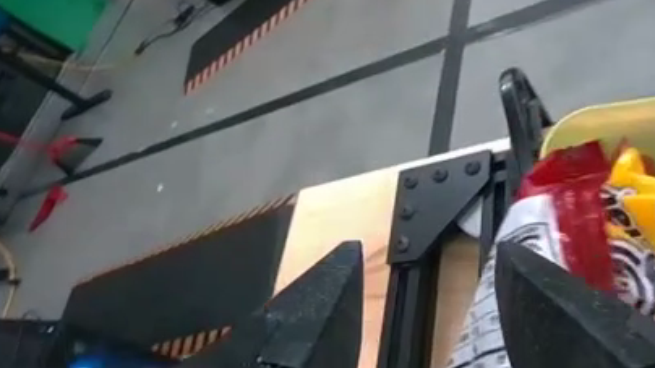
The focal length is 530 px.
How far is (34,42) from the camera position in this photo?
15.013 ft

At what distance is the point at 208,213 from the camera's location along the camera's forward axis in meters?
2.15

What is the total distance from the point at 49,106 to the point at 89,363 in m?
3.42

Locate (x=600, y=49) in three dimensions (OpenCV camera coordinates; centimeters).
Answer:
(71.1, -35.1, 128.9)

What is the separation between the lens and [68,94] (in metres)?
3.90

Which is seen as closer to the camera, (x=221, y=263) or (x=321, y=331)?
(x=321, y=331)

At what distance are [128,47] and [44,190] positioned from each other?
45.43 inches

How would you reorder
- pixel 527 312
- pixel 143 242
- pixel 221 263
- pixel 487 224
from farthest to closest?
pixel 143 242 > pixel 221 263 > pixel 487 224 > pixel 527 312

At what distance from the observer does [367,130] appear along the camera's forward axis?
175.1 cm

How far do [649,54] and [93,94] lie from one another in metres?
3.70

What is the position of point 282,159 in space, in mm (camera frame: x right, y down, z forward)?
(-160, -92, 1983)

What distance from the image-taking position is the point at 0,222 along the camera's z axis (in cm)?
382.2

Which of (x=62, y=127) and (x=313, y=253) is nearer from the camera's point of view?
(x=313, y=253)

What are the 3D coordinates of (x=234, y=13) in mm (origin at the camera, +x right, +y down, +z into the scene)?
(-519, -965, 3015)

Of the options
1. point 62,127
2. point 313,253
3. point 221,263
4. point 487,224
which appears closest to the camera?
point 487,224

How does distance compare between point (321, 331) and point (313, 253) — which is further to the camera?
point (313, 253)

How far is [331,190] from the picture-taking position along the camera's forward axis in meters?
0.39

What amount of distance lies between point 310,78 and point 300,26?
1.347 ft

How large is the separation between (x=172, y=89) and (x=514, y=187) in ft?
9.80

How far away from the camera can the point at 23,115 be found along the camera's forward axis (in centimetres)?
415.1

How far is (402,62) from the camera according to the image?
1804mm

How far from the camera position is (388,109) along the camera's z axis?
1.73 metres

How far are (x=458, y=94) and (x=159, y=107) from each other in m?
1.99
